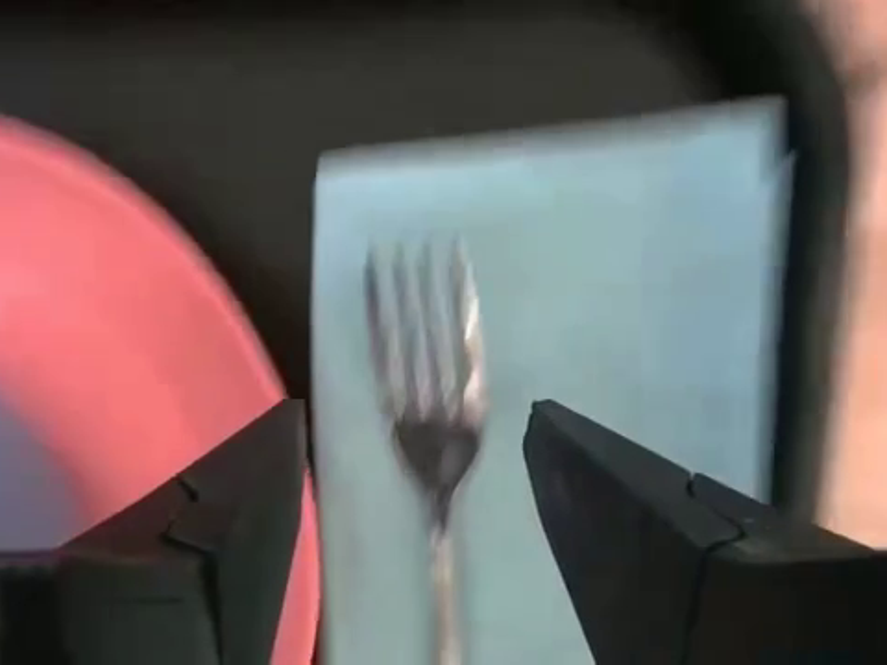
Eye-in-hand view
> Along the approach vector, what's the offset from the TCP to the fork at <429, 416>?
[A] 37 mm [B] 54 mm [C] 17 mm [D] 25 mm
B
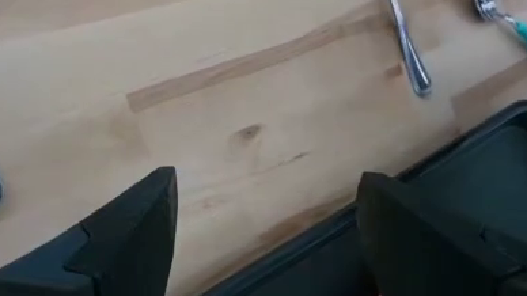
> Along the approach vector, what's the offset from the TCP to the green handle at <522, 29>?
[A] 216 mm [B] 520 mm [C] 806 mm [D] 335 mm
D
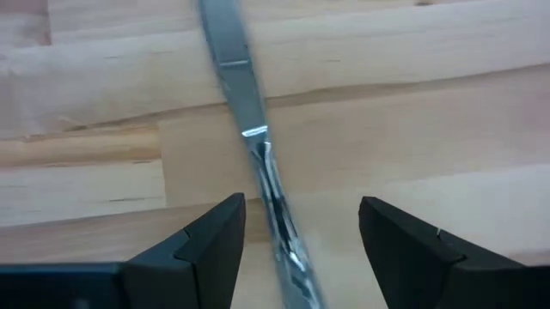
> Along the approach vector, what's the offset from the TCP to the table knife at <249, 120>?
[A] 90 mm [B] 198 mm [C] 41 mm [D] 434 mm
C
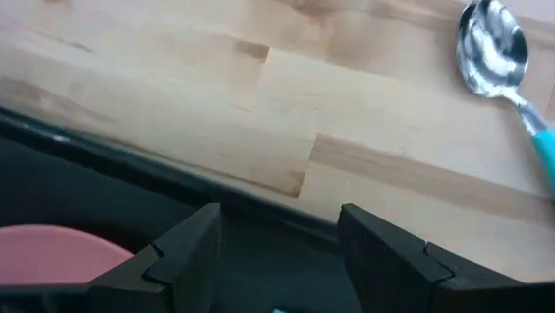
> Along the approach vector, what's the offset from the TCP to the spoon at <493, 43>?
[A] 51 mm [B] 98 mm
B
